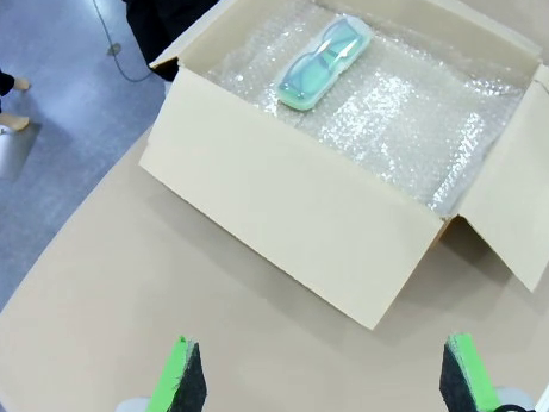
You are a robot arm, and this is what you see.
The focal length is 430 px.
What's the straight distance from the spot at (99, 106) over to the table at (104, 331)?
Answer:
153.3 cm
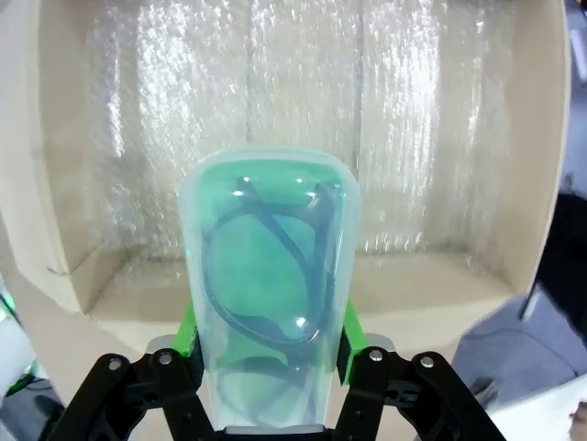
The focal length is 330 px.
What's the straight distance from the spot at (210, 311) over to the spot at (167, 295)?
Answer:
15.7 cm
